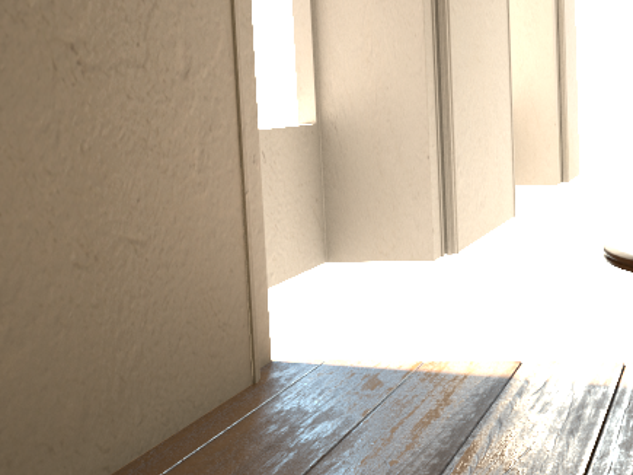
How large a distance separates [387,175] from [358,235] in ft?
1.80

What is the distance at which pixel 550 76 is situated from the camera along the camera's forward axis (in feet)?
57.9

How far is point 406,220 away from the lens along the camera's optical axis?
10.4 metres

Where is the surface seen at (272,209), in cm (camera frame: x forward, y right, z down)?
(944, -31, -21)

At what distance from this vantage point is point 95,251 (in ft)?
15.5

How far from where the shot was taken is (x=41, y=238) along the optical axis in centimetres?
438

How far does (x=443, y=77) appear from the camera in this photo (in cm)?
1057

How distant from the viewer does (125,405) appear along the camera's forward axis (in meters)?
4.95

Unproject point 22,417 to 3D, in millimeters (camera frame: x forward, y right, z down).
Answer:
(4252, -946, 582)

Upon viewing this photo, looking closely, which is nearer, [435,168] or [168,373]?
[168,373]

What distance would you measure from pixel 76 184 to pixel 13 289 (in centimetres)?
54

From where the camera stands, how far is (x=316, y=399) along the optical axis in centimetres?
581

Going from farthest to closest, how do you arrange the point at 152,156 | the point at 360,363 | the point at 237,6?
the point at 360,363
the point at 237,6
the point at 152,156

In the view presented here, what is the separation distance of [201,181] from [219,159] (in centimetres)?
23

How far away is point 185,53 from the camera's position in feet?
18.1

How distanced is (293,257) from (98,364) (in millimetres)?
5151

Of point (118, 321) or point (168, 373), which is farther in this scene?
point (168, 373)

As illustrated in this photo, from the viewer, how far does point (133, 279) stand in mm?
5023

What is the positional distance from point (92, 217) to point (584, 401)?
2238 mm

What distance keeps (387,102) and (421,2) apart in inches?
32.8

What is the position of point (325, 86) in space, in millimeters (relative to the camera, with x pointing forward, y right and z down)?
(10468, 75, -1218)

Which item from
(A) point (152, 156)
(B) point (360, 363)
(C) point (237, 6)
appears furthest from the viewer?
(B) point (360, 363)
